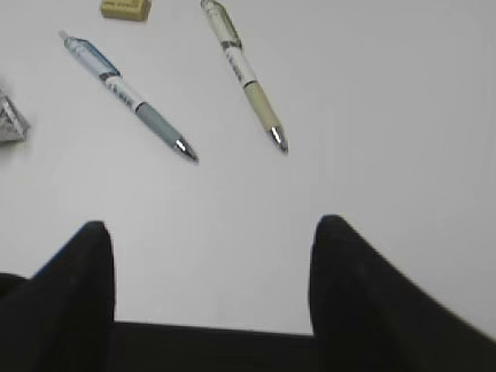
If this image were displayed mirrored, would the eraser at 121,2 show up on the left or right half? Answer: Right
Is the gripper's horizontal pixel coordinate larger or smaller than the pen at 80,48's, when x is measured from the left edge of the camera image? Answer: Larger
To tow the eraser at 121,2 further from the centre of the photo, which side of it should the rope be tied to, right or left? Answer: Left
